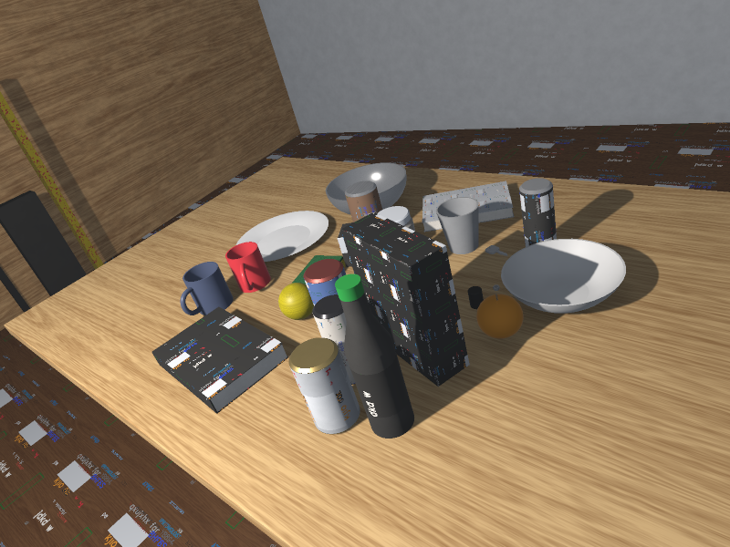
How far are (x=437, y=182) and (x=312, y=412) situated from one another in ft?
2.498

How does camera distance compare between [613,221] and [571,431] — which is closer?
[571,431]

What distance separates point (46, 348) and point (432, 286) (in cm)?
86.9

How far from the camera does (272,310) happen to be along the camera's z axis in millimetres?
1036

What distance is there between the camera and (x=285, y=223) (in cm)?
132.7

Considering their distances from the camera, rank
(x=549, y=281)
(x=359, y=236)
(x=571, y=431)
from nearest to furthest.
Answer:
(x=571, y=431), (x=359, y=236), (x=549, y=281)

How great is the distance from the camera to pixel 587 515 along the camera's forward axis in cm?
56.6

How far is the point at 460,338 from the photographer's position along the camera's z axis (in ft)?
2.480

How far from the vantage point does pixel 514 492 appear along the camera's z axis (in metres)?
0.607

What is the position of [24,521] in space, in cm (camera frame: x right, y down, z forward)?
(-110.3, 80.2, 177.4)

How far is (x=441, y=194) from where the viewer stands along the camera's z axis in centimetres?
121.5

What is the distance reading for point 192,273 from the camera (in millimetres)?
1088

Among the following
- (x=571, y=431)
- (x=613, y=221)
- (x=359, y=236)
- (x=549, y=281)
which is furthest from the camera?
(x=613, y=221)

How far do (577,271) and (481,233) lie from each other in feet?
0.763

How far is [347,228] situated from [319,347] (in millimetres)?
181

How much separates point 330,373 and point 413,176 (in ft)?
2.666

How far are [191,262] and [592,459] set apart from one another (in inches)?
38.68

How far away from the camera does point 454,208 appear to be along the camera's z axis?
1.048 m

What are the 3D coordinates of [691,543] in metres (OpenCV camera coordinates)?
(0.309, 0.256, 0.519)

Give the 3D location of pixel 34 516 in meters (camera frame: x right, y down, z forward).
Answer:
(-1.074, 0.789, 1.780)

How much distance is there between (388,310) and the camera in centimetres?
78.5

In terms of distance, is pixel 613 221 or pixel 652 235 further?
pixel 613 221

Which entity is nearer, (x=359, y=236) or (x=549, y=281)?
(x=359, y=236)
